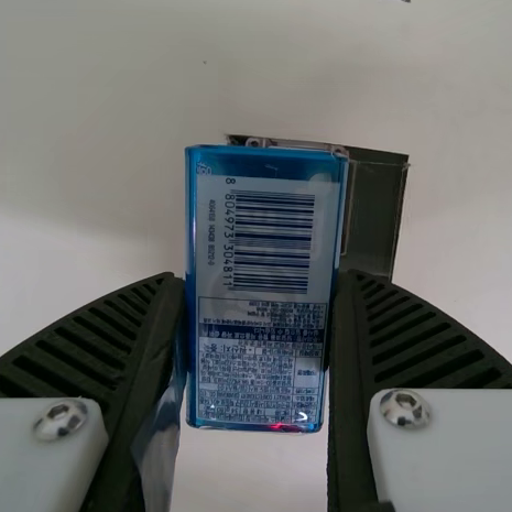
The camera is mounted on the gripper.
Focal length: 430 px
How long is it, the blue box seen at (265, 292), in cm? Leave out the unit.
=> 7.7
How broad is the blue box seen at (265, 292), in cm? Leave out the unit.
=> 3.8
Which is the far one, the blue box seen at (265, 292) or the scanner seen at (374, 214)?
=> scanner
